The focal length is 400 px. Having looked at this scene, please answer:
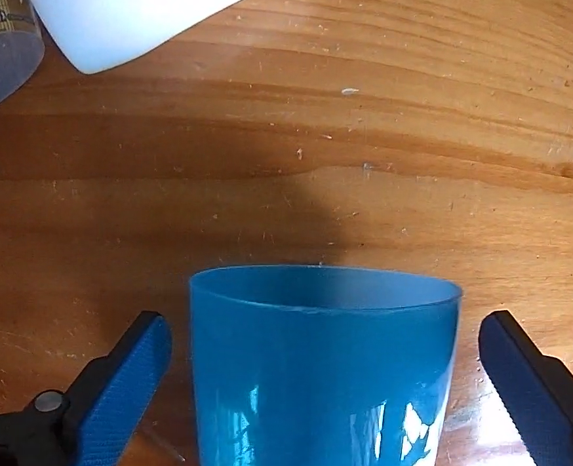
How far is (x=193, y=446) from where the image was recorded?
0.136m

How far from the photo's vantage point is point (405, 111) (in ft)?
0.460

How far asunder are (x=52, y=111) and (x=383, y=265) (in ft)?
0.439

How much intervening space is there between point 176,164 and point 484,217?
11.8 cm

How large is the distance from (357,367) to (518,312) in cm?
10.8

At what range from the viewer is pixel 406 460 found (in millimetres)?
88

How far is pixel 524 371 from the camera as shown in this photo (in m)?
0.080

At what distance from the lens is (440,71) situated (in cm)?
14.2

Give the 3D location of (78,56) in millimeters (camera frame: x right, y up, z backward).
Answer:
(-59, 47, -93)

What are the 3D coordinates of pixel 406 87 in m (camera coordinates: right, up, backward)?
(0.045, 0.055, -0.140)

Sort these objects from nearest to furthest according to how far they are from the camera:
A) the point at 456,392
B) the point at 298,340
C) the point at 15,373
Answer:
the point at 298,340 < the point at 15,373 < the point at 456,392

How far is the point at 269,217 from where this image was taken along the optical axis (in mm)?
136

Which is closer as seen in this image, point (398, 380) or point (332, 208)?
point (398, 380)

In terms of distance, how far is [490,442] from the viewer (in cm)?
15.3

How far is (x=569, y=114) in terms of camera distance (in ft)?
0.495

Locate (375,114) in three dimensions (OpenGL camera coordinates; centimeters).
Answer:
(3.2, 4.3, -13.9)

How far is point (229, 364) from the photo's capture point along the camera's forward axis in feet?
0.298

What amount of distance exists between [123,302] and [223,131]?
6.9cm

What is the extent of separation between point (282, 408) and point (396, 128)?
104mm

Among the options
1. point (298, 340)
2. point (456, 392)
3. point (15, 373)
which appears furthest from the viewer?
point (456, 392)

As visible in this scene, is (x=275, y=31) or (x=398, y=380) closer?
(x=398, y=380)

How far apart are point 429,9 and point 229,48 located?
8.4 centimetres

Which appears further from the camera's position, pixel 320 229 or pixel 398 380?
pixel 320 229
